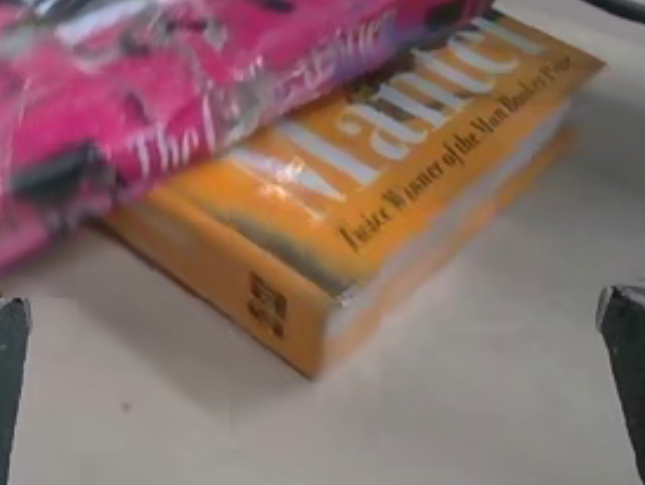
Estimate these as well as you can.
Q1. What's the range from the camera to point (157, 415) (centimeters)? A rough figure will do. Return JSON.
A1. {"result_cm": 20}

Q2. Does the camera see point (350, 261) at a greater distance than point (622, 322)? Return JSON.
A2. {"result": true}

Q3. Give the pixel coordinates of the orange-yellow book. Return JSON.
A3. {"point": [383, 178]}

